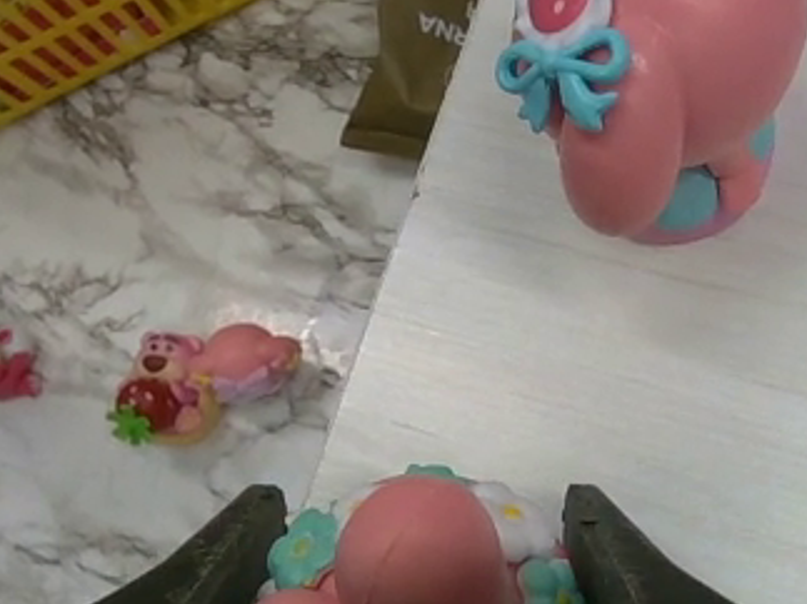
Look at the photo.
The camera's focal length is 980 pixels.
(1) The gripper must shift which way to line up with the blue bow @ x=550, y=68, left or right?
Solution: right
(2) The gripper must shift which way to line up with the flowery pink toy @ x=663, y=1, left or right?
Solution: right
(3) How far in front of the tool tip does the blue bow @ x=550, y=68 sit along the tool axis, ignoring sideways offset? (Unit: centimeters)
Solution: 2.4 cm
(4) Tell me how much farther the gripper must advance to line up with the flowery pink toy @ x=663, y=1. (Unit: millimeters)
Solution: 28 mm
